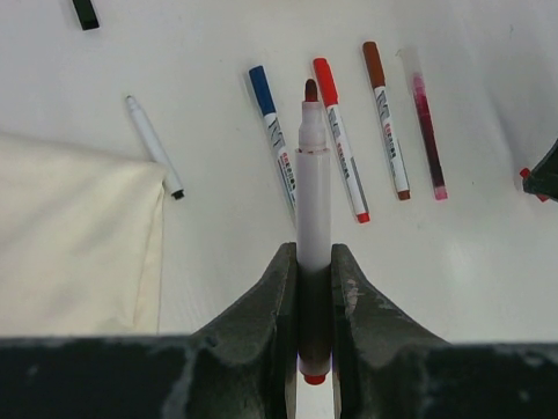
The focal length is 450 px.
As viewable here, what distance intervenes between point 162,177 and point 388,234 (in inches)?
7.16

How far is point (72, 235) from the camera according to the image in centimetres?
30.6

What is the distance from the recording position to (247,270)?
1.115 feet

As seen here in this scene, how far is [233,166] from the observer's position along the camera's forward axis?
349mm

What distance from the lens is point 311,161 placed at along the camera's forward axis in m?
0.107

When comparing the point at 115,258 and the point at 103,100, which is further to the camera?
the point at 103,100

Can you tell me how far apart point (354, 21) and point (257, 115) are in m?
0.130

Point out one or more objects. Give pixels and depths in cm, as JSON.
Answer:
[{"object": "loose cap", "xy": [85, 5], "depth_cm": 33.4}, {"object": "lone pen", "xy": [153, 146], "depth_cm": 33.3}]

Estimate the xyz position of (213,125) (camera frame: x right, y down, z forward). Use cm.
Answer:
(-5.0, -6.5, 35.1)

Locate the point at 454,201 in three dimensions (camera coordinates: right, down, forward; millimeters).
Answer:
(155, -7, 386)

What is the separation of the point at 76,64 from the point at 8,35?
48 mm

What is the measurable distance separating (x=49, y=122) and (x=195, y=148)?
0.100 metres

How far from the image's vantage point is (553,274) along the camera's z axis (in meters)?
0.397

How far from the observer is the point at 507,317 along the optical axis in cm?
38.0

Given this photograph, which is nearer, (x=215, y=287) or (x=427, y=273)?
(x=215, y=287)

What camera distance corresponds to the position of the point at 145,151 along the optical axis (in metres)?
0.336

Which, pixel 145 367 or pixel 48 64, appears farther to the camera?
pixel 48 64

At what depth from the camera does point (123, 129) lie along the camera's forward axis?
33.6cm
